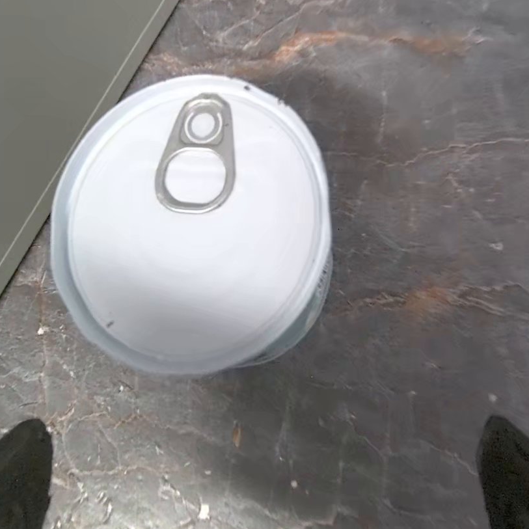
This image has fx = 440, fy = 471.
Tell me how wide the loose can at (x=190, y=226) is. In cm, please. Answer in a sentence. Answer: A gripper closing on the loose can at (x=190, y=226) needs an opening of about 7.5 centimetres.
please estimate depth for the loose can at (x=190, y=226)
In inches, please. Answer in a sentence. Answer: The loose can at (x=190, y=226) has a depth from the camera of 4.5 inches.
